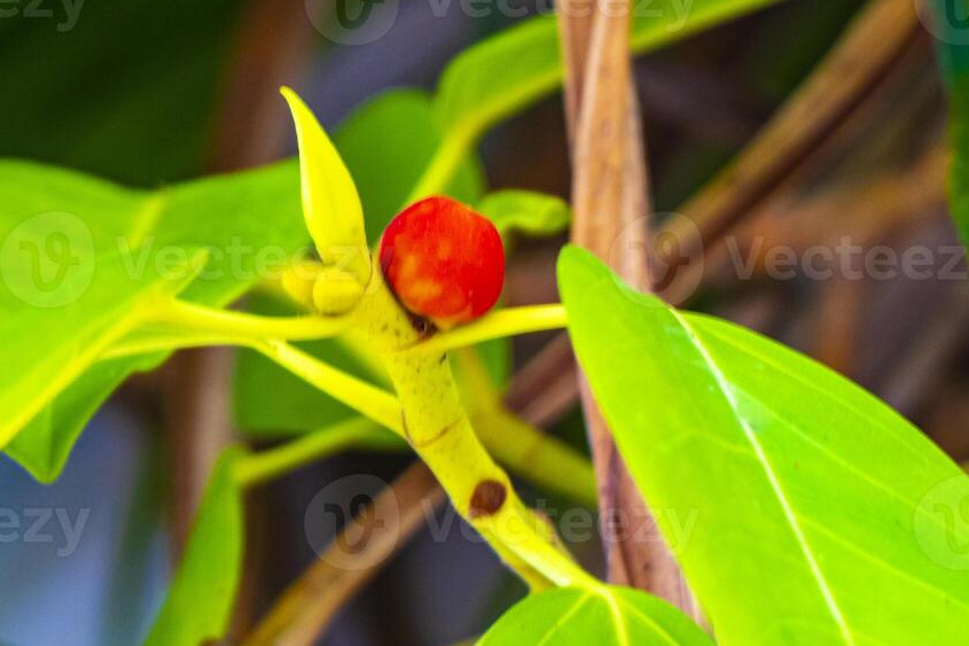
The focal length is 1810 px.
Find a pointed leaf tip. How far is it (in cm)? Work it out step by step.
Location: (329, 194)
Edges: (287, 86), (362, 282)
Size in the image = sqrt((362 - 287)^2 + (282 - 86)^2) = 210 px
Real size: about 1.6 cm
Depth = focal length * real size / size in the image = 1810 * 1.6 / 210 = 13.8 cm
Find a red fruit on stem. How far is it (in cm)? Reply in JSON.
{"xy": [444, 261], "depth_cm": 13.8}
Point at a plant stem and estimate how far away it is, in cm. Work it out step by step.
Location: (456, 442)
Edges: (362, 297), (552, 584)
Size in the image = sqrt((552 - 362)^2 + (584 - 297)^2) = 344 px
Real size: about 2.8 cm
Depth = focal length * real size / size in the image = 1810 * 2.8 / 344 = 14.7 cm
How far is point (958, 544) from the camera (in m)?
0.134
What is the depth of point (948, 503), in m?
0.134
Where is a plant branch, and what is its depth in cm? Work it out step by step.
Location: (501, 326)
Edges: (427, 344), (564, 311)
Size in the image = sqrt((564 - 427)^2 + (344 - 311)^2) = 141 px
Real size: about 1.1 cm
Depth = focal length * real size / size in the image = 1810 * 1.1 / 141 = 14.1 cm
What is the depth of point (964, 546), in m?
0.134
